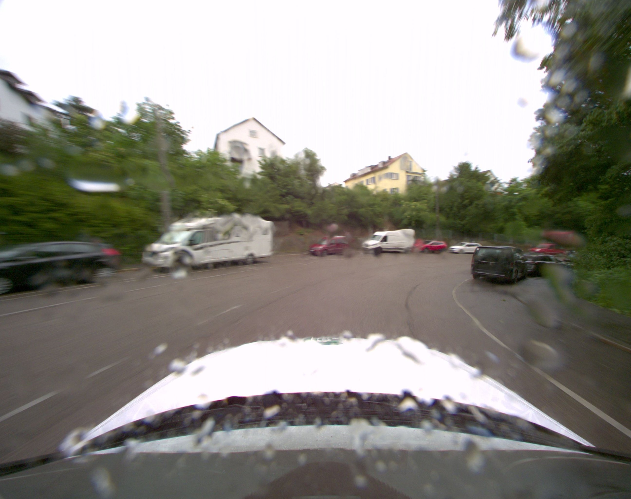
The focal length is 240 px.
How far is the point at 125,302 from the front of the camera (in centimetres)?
599

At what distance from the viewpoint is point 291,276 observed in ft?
35.9

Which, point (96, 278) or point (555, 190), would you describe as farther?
point (555, 190)

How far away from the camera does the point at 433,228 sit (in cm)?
3626

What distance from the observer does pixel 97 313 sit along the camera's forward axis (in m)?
5.11

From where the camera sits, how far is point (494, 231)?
36344mm

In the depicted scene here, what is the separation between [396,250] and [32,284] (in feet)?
88.1

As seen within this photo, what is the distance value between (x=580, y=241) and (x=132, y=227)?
81.7 ft

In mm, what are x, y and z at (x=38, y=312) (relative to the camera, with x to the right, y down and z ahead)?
(-6016, 1364, 5038)

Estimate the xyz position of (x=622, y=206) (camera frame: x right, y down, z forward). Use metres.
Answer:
(14.29, -1.93, 11.16)

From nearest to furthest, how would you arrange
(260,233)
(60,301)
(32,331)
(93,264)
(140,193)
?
(32,331), (60,301), (93,264), (260,233), (140,193)

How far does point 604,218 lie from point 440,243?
61.3 feet

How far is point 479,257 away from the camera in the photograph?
12.4 meters

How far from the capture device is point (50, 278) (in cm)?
721

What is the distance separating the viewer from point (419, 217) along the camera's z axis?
32.9 metres

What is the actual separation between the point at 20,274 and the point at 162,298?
13.4ft

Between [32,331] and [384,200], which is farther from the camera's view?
[384,200]

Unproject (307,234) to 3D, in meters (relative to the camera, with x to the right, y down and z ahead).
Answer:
(-1.38, -1.55, 26.65)

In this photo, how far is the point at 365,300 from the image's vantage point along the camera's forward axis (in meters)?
6.93

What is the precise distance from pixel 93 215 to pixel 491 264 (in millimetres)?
20276

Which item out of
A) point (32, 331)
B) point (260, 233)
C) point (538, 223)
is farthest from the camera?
point (538, 223)

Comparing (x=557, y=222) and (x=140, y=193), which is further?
(x=557, y=222)

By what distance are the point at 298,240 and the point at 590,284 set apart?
21048mm
